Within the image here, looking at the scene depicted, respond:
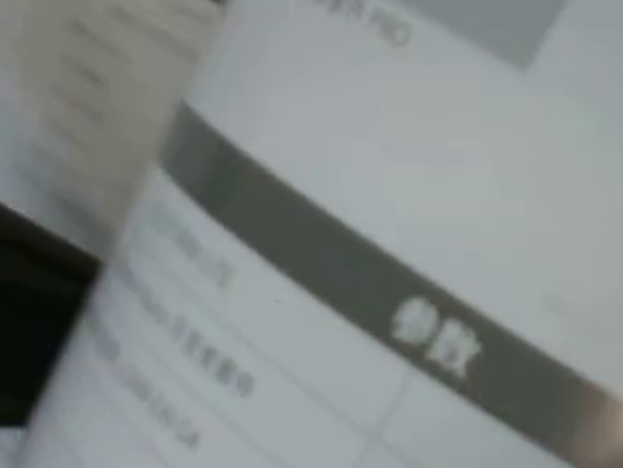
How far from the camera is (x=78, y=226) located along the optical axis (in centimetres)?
27.2

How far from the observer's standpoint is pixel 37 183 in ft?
0.946

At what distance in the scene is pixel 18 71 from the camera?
0.304 metres

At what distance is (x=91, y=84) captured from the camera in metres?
0.279

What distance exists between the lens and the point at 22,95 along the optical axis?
301mm

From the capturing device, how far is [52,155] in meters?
0.285

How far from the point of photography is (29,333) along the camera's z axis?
23.3 cm

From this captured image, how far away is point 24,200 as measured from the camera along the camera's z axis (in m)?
0.292

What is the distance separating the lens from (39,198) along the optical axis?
287 millimetres
